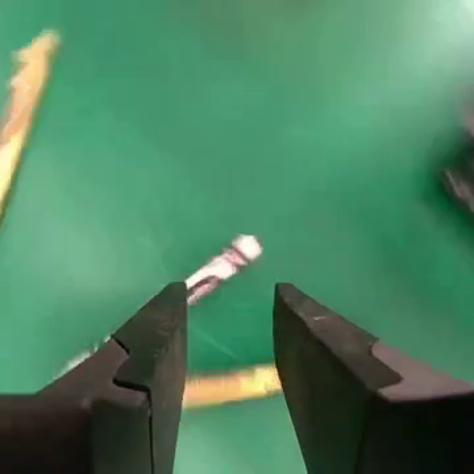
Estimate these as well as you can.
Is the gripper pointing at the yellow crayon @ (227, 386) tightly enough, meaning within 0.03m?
No

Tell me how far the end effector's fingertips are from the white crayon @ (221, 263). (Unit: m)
About 0.050m

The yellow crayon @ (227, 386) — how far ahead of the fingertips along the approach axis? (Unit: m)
About 0.032m

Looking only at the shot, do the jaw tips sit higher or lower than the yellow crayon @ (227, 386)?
Higher

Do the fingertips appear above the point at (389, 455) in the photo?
Yes

